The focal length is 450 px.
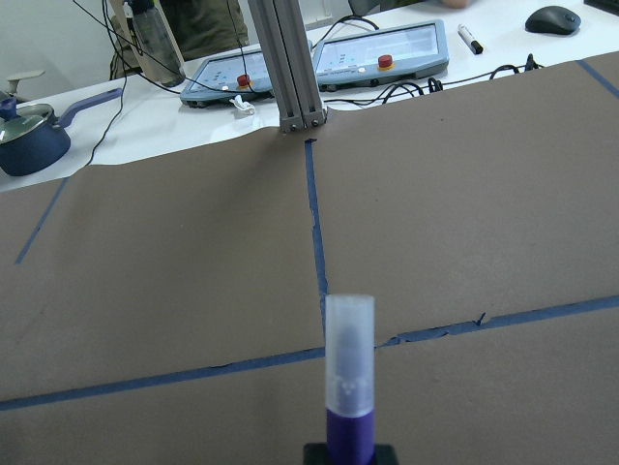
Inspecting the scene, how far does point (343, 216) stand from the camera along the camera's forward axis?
0.51 m

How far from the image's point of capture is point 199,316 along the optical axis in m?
0.45

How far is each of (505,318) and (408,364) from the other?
0.09 m

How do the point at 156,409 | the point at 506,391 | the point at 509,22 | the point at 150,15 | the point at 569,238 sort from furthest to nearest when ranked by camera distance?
1. the point at 150,15
2. the point at 509,22
3. the point at 569,238
4. the point at 156,409
5. the point at 506,391

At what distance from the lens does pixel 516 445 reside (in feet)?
1.00

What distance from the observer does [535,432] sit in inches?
12.13

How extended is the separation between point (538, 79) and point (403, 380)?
19.54 inches

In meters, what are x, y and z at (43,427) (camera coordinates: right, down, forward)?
(-0.239, 0.175, 0.398)

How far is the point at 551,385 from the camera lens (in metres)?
0.33

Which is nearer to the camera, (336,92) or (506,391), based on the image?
(506,391)

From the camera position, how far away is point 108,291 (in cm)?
51.0

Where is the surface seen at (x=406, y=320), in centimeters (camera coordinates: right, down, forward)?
(8.5, 7.9, 39.5)

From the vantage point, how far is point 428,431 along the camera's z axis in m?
0.32

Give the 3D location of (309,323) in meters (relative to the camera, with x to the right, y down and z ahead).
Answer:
(-0.002, 0.086, 0.417)

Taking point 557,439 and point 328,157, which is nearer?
point 557,439

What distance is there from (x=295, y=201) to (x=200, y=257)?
0.13 meters

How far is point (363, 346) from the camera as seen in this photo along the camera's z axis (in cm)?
13.7

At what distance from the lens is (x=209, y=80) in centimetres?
107.3

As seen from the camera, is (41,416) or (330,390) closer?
(330,390)

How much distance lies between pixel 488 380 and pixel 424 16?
1.06m

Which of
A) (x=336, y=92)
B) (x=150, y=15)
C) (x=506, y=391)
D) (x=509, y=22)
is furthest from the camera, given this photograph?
(x=150, y=15)

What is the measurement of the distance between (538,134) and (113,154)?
82.5 centimetres

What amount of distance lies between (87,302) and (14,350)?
84 millimetres
